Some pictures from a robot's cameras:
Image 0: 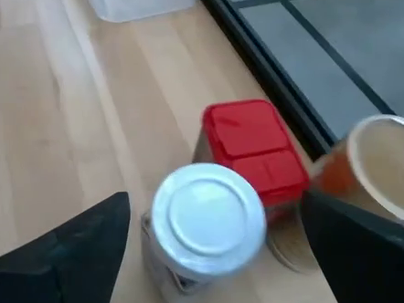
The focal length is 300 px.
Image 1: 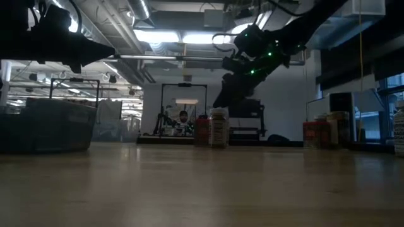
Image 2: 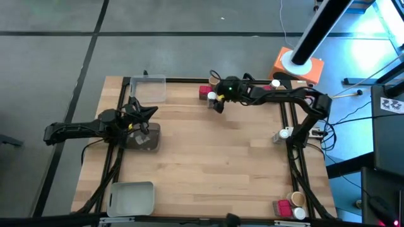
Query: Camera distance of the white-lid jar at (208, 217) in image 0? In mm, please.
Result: 110 millimetres
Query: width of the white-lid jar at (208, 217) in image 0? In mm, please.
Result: 44 millimetres
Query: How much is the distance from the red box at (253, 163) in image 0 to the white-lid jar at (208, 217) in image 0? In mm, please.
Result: 57 millimetres
